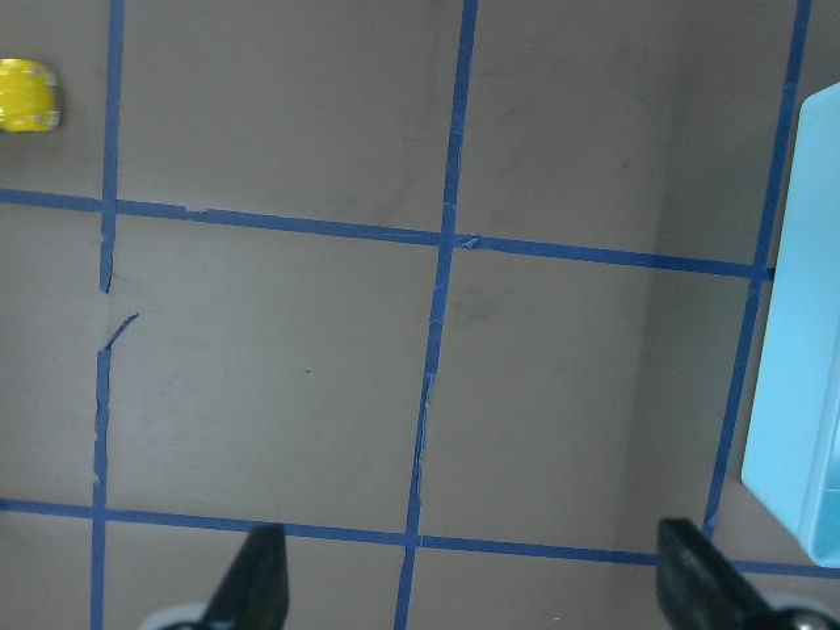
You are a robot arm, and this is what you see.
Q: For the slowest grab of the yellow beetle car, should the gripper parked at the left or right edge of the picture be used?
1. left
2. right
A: 2. right
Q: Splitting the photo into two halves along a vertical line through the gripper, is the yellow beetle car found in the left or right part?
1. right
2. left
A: 2. left
